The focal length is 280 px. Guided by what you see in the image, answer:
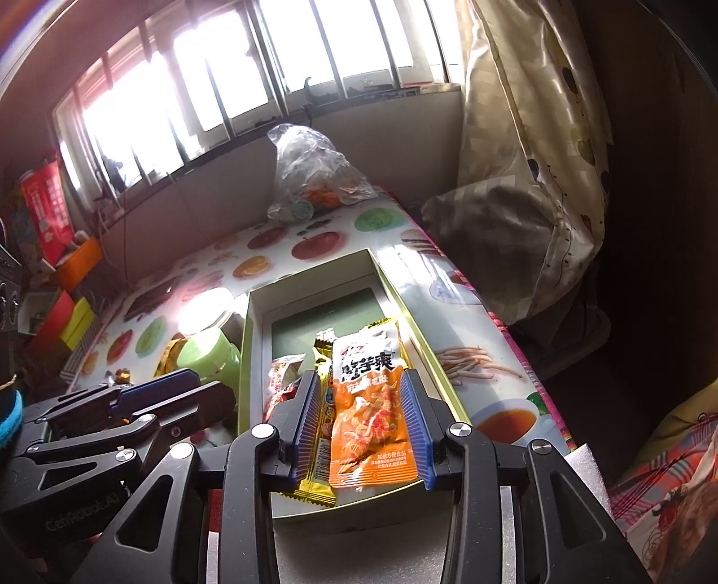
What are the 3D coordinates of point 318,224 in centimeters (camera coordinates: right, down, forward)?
(-7.5, -15.3, 50.2)

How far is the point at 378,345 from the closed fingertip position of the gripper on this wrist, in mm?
78

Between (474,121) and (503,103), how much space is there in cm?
9.3

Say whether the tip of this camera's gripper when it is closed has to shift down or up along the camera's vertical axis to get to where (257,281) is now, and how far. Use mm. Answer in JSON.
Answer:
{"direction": "up", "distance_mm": 72}

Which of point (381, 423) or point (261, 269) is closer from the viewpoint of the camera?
point (381, 423)

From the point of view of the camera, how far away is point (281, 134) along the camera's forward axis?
43.9cm

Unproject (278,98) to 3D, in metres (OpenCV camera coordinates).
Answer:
(-0.185, -0.481, 0.490)

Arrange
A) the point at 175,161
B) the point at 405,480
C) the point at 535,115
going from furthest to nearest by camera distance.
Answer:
the point at 175,161 → the point at 535,115 → the point at 405,480

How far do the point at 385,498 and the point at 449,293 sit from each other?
0.653 feet

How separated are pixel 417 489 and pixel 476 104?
2.347 ft

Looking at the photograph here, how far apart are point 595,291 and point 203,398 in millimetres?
732

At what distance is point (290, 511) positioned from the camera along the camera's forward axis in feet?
0.48

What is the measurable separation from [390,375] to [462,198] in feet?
1.67

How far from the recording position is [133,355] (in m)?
0.35

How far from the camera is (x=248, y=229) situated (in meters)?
0.61

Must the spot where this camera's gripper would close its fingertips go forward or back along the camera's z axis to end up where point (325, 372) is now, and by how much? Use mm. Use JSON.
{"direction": "forward", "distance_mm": 76}

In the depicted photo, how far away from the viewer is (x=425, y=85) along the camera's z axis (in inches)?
20.86

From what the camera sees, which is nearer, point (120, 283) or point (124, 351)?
point (124, 351)

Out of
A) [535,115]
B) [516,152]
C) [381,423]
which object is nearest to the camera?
[381,423]

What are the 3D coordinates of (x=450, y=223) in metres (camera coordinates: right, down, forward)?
(0.210, -0.188, 0.584)

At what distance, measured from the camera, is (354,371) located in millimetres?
195

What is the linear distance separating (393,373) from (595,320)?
612 mm

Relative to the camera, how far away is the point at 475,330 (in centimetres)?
22.3

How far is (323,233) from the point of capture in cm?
45.9

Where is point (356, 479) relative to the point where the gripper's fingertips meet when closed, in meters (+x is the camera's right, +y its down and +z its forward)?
(-0.002, 0.064, 0.008)

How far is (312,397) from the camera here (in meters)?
0.10

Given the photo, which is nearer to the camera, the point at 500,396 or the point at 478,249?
the point at 500,396
